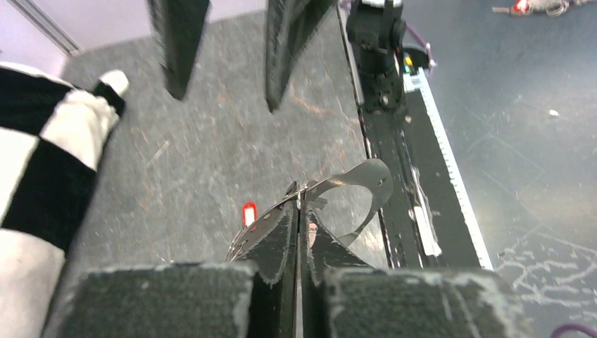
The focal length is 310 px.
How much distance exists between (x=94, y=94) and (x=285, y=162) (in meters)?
0.45

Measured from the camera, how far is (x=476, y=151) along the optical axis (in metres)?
0.47

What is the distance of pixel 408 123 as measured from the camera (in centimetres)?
51.6

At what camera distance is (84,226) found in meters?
0.54

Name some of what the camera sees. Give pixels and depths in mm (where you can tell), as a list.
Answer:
- red key (248, 211): 494 mm
- keyring (369, 171)

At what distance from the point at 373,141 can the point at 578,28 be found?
42.8cm

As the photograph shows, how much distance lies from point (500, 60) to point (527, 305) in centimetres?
41.1

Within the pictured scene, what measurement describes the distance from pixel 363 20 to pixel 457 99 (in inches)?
8.37

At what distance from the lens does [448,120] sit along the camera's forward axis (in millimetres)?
507

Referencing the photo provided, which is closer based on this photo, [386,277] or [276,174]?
[386,277]

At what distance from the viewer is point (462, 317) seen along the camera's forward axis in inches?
1.19

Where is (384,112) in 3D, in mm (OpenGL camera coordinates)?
(143, 102, -536)

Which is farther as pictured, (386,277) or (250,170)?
(250,170)

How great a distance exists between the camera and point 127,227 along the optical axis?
52.4 centimetres

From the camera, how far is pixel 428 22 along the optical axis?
0.62 meters

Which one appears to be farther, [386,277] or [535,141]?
[535,141]

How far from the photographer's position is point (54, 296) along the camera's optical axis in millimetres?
492

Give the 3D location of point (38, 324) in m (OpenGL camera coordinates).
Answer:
(-0.378, -0.221, -0.431)
